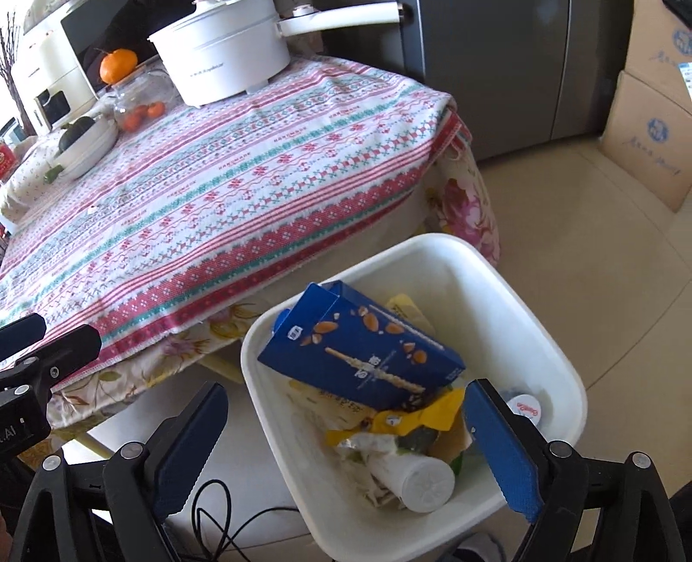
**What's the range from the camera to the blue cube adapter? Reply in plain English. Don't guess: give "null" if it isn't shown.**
null

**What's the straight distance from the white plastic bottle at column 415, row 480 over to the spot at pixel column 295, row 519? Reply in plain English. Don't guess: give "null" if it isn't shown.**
Roughly 11.2 inches.

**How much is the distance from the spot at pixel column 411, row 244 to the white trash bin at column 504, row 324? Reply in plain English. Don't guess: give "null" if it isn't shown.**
Around 4.4 inches.

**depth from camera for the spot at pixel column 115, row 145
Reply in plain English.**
Close to 19.8 inches.

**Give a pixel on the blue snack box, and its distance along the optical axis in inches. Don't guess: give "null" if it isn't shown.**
column 363, row 350, 10.6 inches

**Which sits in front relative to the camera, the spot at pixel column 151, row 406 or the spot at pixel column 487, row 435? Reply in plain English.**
The spot at pixel column 487, row 435 is closest.

